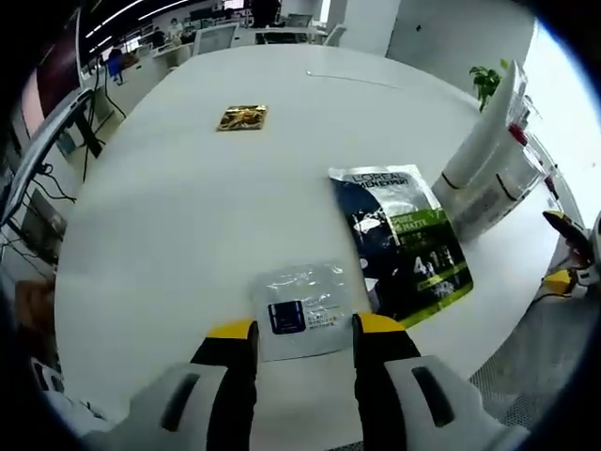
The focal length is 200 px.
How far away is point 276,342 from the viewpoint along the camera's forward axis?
0.12 m

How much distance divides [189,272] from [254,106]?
247 millimetres

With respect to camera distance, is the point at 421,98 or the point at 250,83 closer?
the point at 250,83

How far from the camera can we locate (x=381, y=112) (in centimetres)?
28.6

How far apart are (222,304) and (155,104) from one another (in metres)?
0.45

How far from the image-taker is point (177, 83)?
350mm

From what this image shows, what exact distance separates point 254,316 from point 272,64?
0.57 meters

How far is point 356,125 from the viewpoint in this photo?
0.817 feet

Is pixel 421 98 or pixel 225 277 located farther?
pixel 421 98

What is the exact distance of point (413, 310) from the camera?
0.13 metres

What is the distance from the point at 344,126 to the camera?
244 mm

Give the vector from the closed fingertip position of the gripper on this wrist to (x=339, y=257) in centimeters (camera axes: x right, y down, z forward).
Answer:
(2.9, -2.5, 2.4)

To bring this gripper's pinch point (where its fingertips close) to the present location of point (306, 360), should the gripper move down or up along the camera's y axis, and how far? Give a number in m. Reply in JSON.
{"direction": "down", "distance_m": 0.040}

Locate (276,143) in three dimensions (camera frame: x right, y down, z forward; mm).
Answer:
(-32, -93, 212)

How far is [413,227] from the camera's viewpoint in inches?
6.41

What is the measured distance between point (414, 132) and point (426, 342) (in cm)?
29.8

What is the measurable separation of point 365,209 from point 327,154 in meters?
0.08

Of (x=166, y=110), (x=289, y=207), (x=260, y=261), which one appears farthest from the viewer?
(x=166, y=110)

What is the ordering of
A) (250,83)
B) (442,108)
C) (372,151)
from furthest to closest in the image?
1. (442,108)
2. (250,83)
3. (372,151)

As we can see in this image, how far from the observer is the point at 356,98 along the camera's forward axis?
305mm

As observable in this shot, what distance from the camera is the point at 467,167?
0.14 m

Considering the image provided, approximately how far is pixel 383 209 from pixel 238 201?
0.428 feet

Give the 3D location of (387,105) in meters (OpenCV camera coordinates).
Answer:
(0.159, -0.228, 0.307)

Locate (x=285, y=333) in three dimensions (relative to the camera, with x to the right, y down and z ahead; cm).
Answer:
(-1.2, 7.3, 11.8)

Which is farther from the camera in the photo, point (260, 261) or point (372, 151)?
point (372, 151)

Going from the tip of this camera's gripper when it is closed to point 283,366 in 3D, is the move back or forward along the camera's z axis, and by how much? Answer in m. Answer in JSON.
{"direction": "back", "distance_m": 0.018}

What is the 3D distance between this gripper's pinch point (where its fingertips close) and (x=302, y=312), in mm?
10
